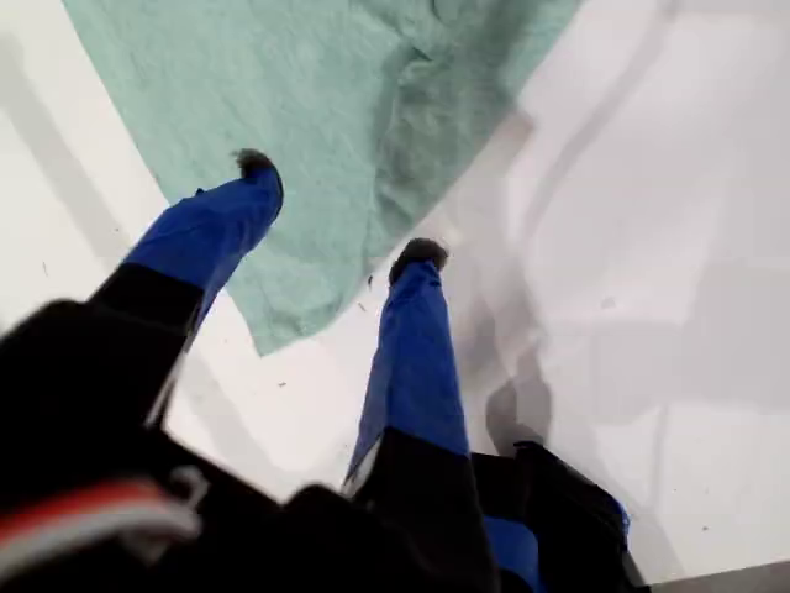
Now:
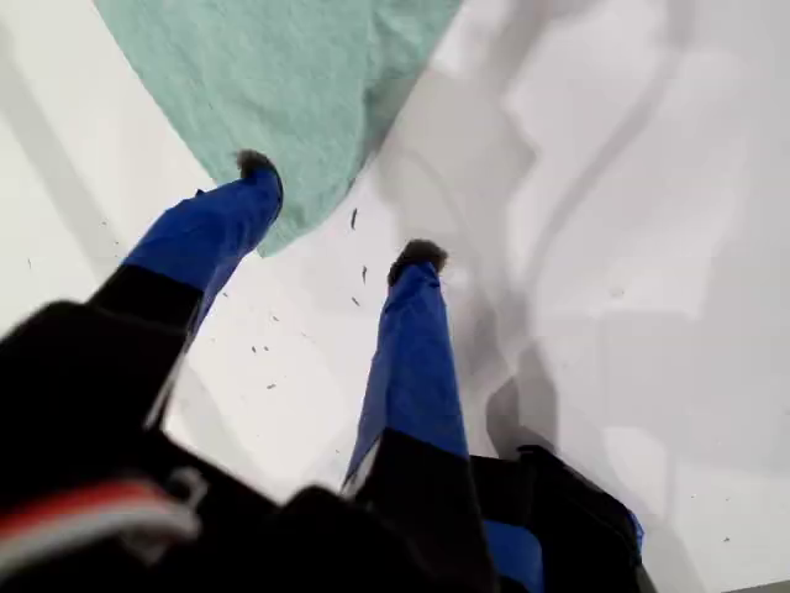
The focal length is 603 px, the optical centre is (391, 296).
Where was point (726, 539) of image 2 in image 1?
[705, 528]
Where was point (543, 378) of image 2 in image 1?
[539, 380]
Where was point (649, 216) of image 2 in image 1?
[639, 234]
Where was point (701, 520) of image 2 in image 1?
[684, 511]
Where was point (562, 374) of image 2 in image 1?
[556, 377]
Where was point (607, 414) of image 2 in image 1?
[598, 414]
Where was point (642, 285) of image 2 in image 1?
[632, 297]
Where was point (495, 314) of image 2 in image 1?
[494, 320]
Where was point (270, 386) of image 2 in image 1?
[281, 384]
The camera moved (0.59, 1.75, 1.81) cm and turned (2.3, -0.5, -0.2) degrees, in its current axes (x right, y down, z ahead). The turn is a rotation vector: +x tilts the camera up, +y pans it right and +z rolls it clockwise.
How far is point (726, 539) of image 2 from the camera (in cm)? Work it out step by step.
In image 1: (705, 528)
Lens distortion: small
Corrected for the turn = (705, 528) rotated by (-2.3, 0.5, 0.2) degrees = (716, 559)
Parallax in y = 559 - 539 = 20 px
Pixels from centre = 559 - 296 = 263 px
Depth = (focal length * move down - pixels from centre * move ahead) / parallax = (603 * 1.75 - 263 * 1.81) / 20 = (1055.25 - 476.03) / 20 = 579.22 / 20 = 29.0 cm
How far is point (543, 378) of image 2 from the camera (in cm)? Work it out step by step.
In image 1: (539, 380)
Lens distortion: small
Corrected for the turn = (539, 380) rotated by (-2.3, 0.5, 0.2) degrees = (545, 406)
Parallax in y = 406 - 378 = 28 px
Pixels from centre = 406 - 296 = 110 px
Depth = (focal length * move down - pixels from centre * move ahead) / parallax = (603 * 1.75 - 110 * 1.81) / 28 = (1055.25 - 199.1) / 28 = 856.15 / 28 = 30.6 cm
